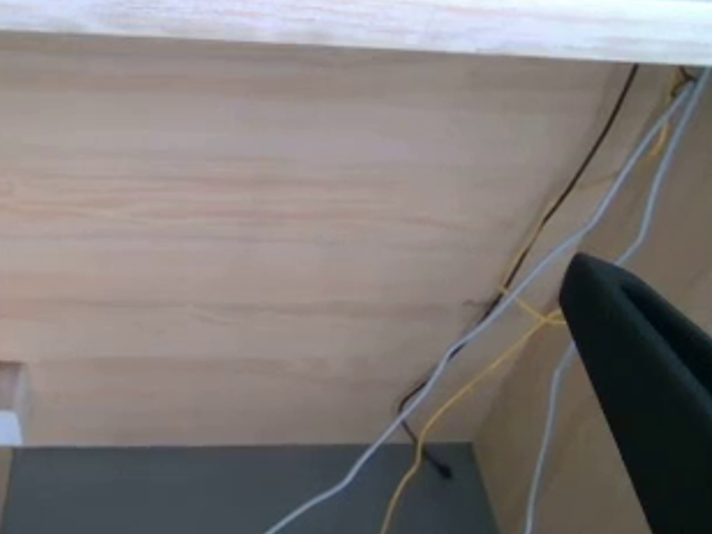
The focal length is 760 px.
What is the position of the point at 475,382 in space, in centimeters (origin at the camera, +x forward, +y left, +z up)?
(111.1, -15.9, -16.5)

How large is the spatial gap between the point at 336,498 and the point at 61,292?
19.72 inches

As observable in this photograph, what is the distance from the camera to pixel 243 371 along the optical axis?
101.0 cm

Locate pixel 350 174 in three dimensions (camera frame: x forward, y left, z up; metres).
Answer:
(0.823, 0.011, 0.094)

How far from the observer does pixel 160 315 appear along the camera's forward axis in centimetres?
90.4

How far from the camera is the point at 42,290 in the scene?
32.83 inches

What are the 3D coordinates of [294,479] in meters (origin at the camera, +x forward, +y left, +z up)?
(1.098, 0.092, -0.311)

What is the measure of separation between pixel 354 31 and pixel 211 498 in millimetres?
948

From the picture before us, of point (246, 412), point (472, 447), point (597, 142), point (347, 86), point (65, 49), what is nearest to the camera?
point (65, 49)

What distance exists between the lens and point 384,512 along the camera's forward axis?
43.30 inches

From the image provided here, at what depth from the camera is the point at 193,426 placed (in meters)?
1.07

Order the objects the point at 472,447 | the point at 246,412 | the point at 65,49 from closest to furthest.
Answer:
1. the point at 65,49
2. the point at 246,412
3. the point at 472,447

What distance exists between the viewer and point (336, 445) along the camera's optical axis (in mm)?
1153

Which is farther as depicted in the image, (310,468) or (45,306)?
(310,468)

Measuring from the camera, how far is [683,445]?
0.350 feet

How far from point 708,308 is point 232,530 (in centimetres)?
64.0

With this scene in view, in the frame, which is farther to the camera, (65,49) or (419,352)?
(419,352)

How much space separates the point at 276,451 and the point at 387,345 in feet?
0.82

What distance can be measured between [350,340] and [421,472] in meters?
0.28

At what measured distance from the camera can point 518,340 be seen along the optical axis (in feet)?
3.48

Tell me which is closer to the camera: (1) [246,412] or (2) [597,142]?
(2) [597,142]

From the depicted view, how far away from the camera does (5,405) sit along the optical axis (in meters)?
0.90

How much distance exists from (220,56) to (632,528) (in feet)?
2.16
